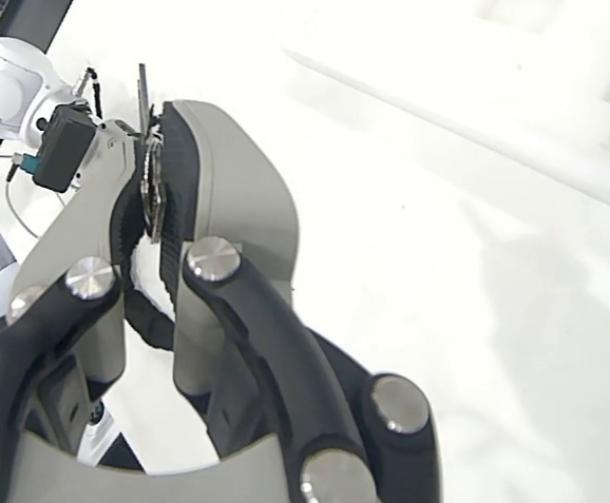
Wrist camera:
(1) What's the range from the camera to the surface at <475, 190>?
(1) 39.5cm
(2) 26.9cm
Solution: 1
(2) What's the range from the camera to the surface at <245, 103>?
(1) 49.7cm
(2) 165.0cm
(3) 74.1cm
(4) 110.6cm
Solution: 1
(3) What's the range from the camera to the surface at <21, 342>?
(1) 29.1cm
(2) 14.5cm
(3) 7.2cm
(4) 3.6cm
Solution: 3
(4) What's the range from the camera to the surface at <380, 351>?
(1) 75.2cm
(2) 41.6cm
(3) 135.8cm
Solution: 2
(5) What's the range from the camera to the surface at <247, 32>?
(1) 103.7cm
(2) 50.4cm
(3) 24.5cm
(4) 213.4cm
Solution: 2
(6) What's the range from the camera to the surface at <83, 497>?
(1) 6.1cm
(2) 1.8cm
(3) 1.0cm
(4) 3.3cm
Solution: 1
